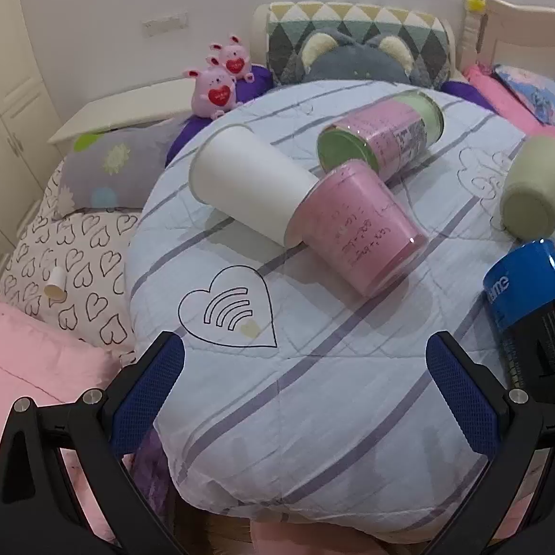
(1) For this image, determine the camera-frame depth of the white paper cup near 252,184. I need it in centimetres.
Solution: Around 18.8 centimetres
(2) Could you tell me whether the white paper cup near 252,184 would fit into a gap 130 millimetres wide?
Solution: Yes
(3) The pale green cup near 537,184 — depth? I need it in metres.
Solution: Around 0.181 metres
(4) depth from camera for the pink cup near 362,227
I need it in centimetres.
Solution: Around 16.1 centimetres
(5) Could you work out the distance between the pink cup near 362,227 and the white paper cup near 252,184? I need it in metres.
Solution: Around 0.078 metres
